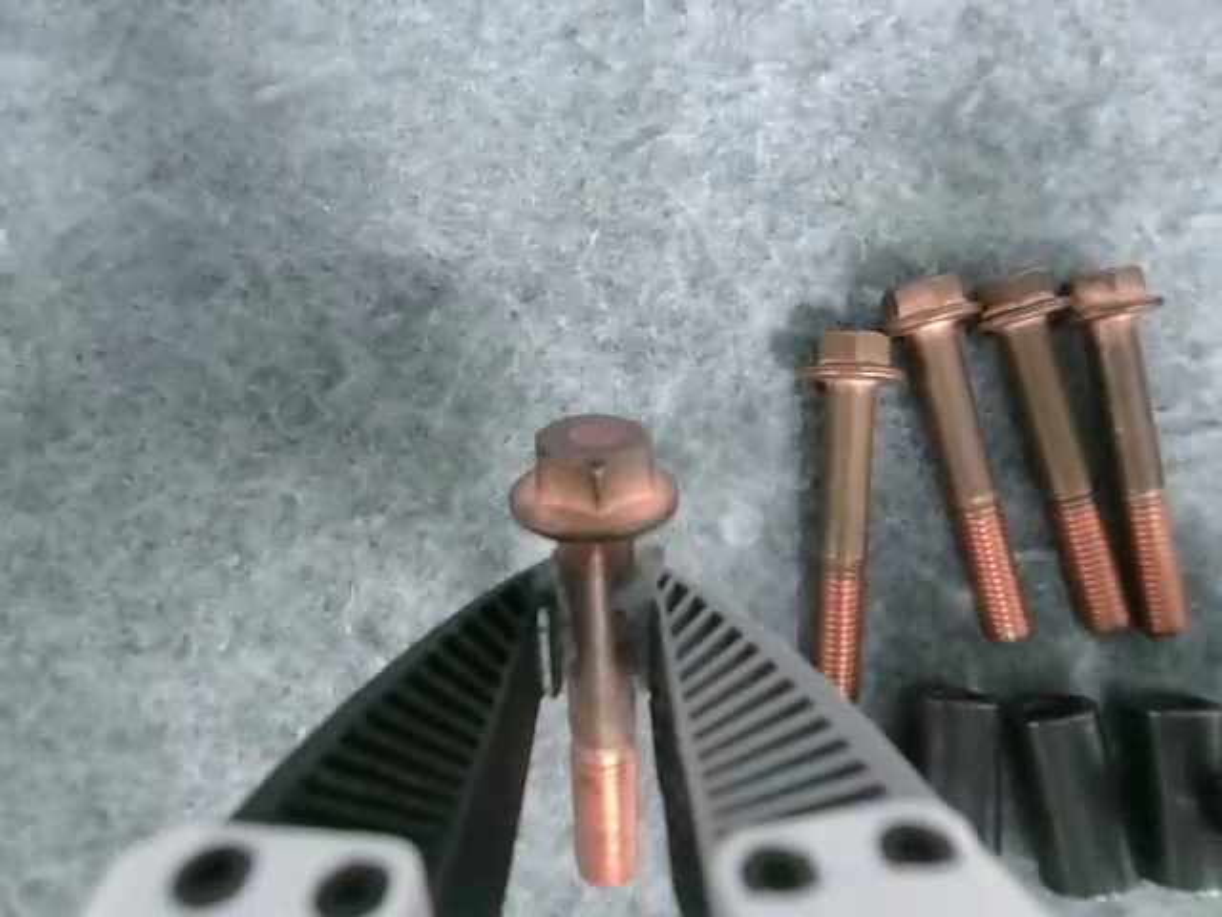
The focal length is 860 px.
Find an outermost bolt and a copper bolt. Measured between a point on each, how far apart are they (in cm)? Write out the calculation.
Outermost bolt: at (1110, 297), depth ≈ 17.3 cm
Copper bolt: at (923, 310), depth ≈ 17.2 cm
Difference across the image ≈ 3.8 cm
Depth difference = 17.3 - 17.2 = 0.1 cm
Distance = √(difference across the image² + depth difference²) = √(3.8² + 0.1²) = 3.8 cm
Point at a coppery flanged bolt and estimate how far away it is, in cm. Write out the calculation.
Pixel: (1020, 300)
Opposite edges: (1017, 275), (1083, 624)
Span in pixels = √((1083 - 1017)² + (624 - 275)²) = 355 px
Physical span ≈ 7.3 cm
Distance from the camera = focal length × physical span / span in pixels = 860 × 7.3 / 355 = 17.7 cm
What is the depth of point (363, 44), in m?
0.190
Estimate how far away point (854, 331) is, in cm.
17.4
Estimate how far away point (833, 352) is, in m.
0.172
